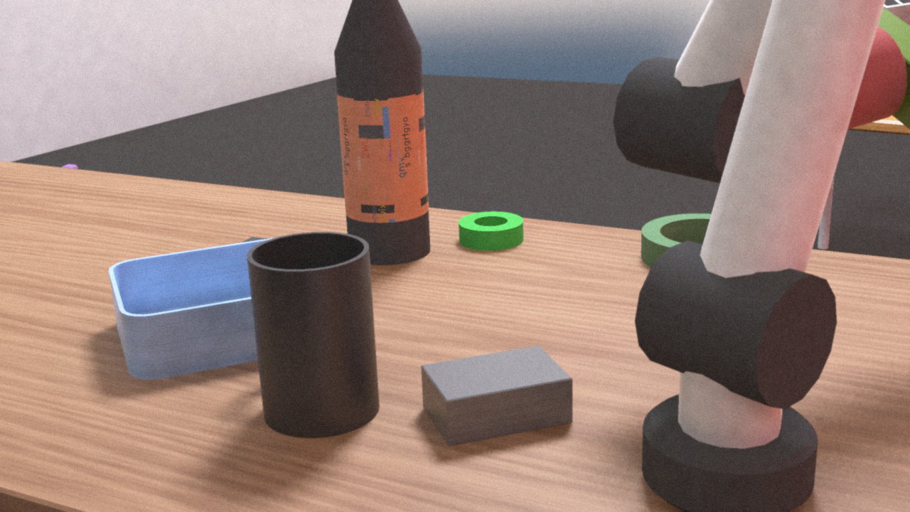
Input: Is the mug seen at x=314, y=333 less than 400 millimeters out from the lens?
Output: No.
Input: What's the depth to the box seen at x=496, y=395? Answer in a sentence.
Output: I'd estimate 647 millimeters.
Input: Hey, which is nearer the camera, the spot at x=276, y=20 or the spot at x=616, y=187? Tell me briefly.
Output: The spot at x=616, y=187, I think.
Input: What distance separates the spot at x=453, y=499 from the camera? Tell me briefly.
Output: About 592 millimeters from the camera.
